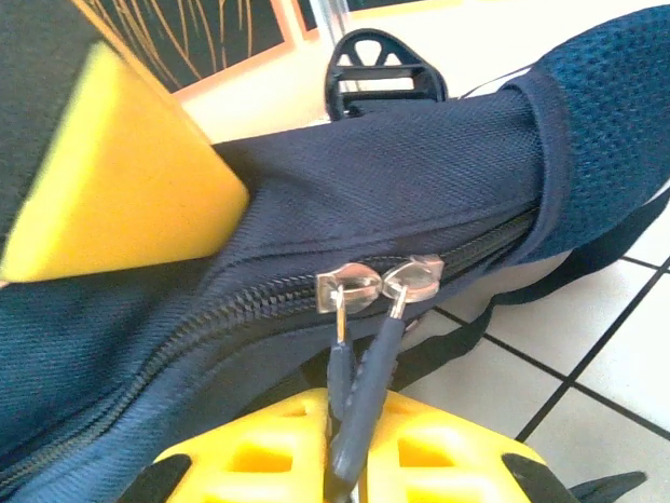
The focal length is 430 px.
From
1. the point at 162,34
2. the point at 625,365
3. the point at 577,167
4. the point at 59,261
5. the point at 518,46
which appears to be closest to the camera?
the point at 59,261

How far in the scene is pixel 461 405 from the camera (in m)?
0.222

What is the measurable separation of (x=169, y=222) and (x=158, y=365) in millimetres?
34

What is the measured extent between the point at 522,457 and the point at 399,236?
0.154 ft

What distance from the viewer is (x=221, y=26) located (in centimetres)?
61.4

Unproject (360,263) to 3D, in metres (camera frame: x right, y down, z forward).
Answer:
(0.005, 0.003, 0.087)

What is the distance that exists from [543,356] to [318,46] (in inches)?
25.17

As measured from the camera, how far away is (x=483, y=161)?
9.9 cm

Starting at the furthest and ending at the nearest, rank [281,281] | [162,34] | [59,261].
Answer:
[162,34], [281,281], [59,261]

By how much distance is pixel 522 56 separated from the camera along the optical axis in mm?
489

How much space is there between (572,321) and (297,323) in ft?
0.682

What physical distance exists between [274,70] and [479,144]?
649mm

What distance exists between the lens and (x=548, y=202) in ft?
0.348

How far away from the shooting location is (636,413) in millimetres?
192

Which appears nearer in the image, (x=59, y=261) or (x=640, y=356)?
(x=59, y=261)

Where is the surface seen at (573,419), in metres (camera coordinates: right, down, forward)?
(0.113, 0.079, 0.199)

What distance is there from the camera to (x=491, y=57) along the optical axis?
1.709 feet

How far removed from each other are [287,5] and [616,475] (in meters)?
0.703

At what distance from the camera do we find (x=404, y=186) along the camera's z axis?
0.308ft

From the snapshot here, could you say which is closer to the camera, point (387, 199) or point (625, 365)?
point (387, 199)

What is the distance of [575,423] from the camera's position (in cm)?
19.7

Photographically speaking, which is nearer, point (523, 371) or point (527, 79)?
point (527, 79)

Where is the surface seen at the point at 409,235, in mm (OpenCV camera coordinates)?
(16, -3, 93)
